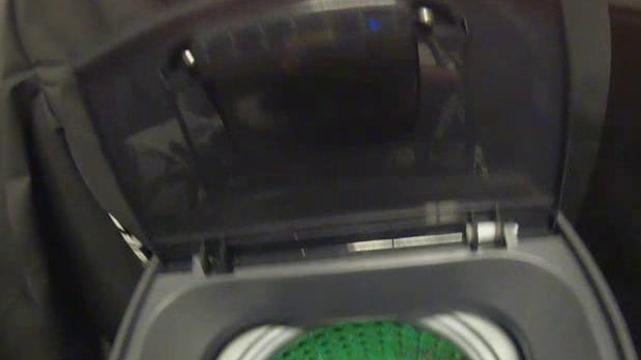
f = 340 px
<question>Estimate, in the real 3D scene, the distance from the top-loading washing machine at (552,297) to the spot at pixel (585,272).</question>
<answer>34 millimeters</answer>
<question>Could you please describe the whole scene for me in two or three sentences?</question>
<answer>A grey appliance that looks like a top-loading washing machine is seen from above, with its dark, shiny lid raised. A green, textured surface edged by a pale band shows in its opening at the bottom of the photo. Dark, creased material hangs on the left, and the picture is somewhat blurry.</answer>
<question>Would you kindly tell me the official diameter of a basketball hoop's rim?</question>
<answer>A standard basketball rim is 18 inches, or about 46 centimetres, across on the inside.</answer>
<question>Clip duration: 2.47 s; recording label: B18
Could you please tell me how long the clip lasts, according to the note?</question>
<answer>2.47 s</answer>
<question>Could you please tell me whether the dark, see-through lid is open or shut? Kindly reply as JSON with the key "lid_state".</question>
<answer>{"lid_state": "open"}</answer>
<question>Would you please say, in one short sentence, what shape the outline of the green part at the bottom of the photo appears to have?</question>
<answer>The visible part of its outline is curved, like part of a circle.</answer>
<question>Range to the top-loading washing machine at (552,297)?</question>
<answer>195 millimeters</answer>
